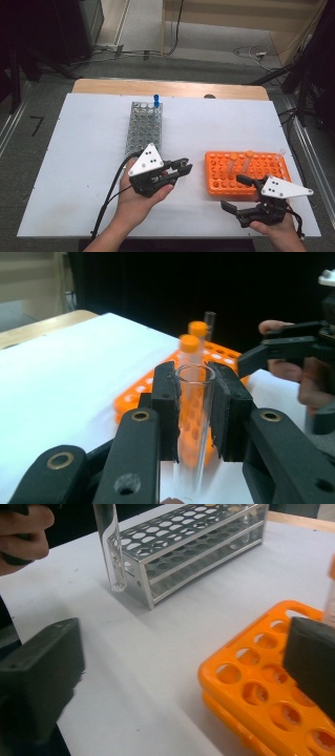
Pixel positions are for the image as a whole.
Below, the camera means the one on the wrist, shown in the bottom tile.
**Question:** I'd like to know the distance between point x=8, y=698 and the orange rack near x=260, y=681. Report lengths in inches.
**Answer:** about 5.7 in

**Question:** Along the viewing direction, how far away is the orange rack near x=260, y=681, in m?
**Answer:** about 0.156 m

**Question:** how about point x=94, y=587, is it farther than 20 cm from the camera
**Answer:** yes

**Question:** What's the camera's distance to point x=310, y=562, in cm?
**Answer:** about 33.7 cm

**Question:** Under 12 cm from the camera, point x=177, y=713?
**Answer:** no

